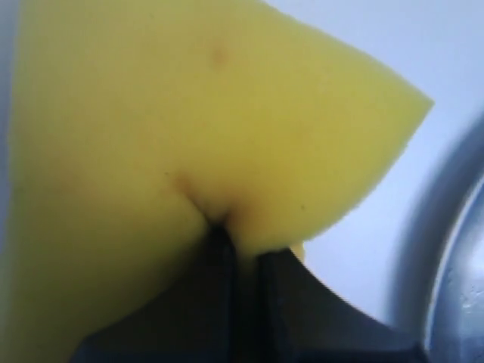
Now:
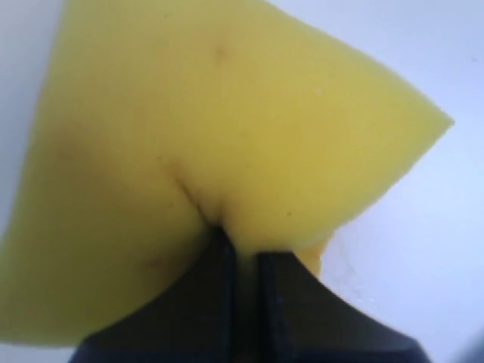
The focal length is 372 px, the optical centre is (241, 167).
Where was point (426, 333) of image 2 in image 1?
[472, 44]
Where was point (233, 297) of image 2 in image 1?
on the gripper
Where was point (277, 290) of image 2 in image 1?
on the gripper
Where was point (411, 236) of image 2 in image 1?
out of view
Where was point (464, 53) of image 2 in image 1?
out of view
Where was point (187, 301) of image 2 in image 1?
on the gripper
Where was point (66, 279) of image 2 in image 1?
out of view
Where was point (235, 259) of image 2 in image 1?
on the gripper
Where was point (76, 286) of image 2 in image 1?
out of view
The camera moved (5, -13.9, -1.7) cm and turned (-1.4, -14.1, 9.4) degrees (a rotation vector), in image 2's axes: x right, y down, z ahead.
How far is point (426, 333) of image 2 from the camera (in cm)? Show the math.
Same point in image 1: (472, 44)
Lens distortion: small
Corrected for the turn = (472, 44) rotated by (1.4, 14.1, -9.4) degrees = (596, -47)
Parallax in y = -47 − 333 = -380 px
Pixels from centre = -47 − 167 = -214 px
Depth = (focal length × move down − pixels from centre × move ahead) ÷ parallax = (372 × (-13.9) − (-214) × (-1.7)) ÷ (-380) = (-5170.8 − 363.8) ÷ (-380) = -5534.6 ÷ (-380) = 14.6 cm
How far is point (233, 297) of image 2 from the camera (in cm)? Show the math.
Same point in image 1: it moves with the camera, so can't triangulate
Estimated depth ≈ 7.4 cm
